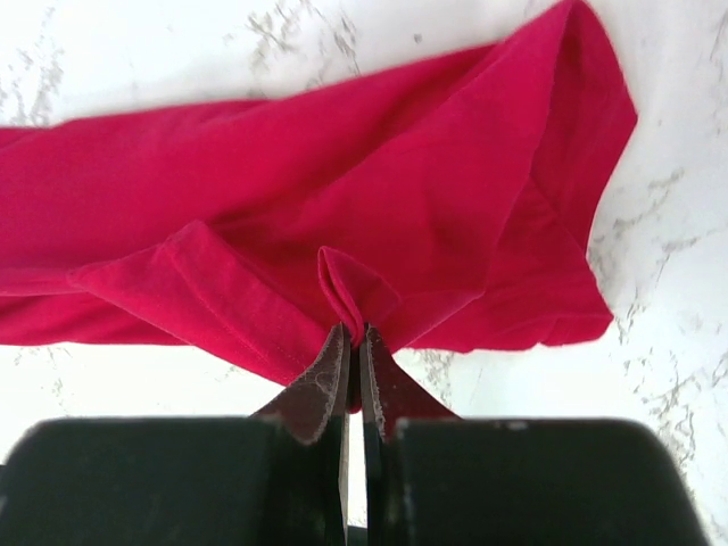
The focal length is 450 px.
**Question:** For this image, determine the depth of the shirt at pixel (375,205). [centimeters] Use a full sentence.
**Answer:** The z-distance from the camera to the shirt at pixel (375,205) is 24.0 cm.

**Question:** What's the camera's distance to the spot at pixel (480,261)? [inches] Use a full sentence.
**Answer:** The spot at pixel (480,261) is at a depth of 9.2 in.

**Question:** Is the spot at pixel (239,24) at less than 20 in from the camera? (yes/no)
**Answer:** yes

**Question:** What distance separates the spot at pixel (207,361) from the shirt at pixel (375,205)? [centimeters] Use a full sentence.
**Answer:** Between the spot at pixel (207,361) and the shirt at pixel (375,205), the distance is 16.2 cm.

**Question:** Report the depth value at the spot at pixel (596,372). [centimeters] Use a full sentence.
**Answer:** In this image, the depth of the spot at pixel (596,372) is roughly 24.8 cm.

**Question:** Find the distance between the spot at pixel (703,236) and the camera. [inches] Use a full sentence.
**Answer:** The depth of the spot at pixel (703,236) is 8.7 in.

